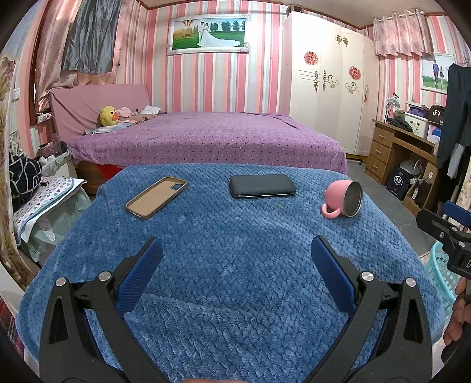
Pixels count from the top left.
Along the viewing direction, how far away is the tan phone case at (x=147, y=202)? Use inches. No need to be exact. 14 inches, roughly.
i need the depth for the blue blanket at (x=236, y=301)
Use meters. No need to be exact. The blue blanket at (x=236, y=301) sits about 0.19 meters away.
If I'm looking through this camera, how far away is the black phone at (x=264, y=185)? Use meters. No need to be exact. 0.42 meters.
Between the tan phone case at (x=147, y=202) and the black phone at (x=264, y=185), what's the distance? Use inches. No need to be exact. Best guess: 10 inches.
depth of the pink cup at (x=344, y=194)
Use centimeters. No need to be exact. It's about 31 centimeters away.
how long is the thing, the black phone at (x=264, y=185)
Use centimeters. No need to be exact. 16 centimeters end to end.
